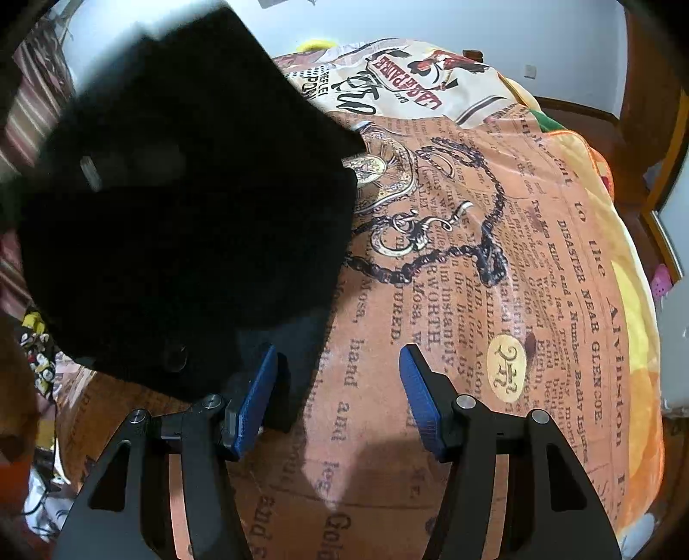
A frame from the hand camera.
Prompt: How far does the camera sit from pixel 556,265?
Response: The depth is 0.162 m.

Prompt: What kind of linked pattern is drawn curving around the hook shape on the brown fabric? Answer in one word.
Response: Chain

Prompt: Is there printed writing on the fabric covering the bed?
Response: Yes, the fabric is covered in printed words.

Prompt: I'm wondering how far the bedspread near 495,280 is from pixel 556,265.
Response: My estimate is 0.076 m.

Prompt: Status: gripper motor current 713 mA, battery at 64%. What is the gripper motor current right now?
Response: The gripper motor current is 713 mA.

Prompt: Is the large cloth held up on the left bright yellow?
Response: No, that cloth is black.

